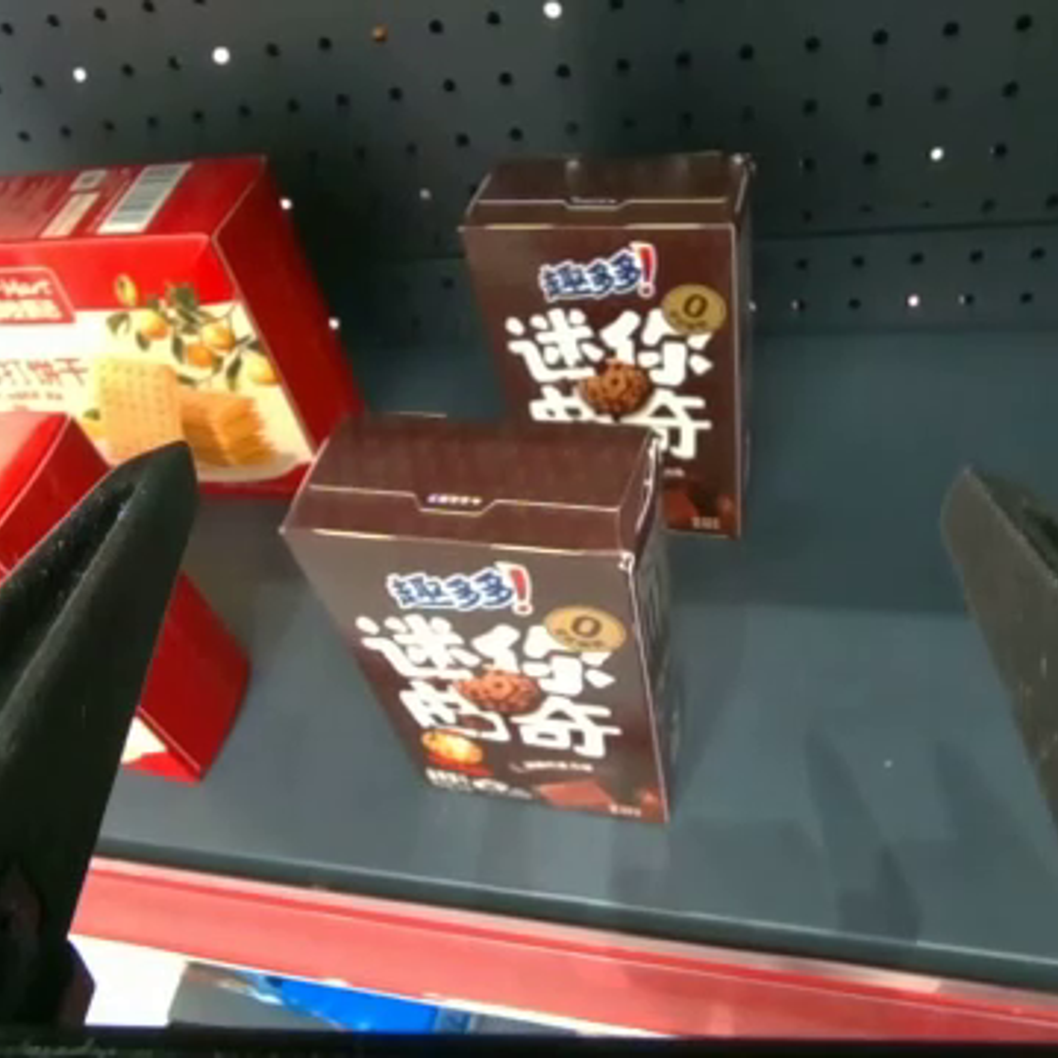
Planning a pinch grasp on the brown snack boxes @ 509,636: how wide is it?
The width of the brown snack boxes @ 509,636 is 8.8 cm.
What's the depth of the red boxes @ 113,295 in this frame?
The red boxes @ 113,295 lies at roughly 37.2 cm from the camera.
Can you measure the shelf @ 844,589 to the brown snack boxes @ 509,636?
The straight-line distance between the shelf @ 844,589 and the brown snack boxes @ 509,636 is 18.4 cm.
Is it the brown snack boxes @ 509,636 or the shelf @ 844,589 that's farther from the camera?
When the brown snack boxes @ 509,636 and the shelf @ 844,589 are compared by camera distance, the farther is the shelf.
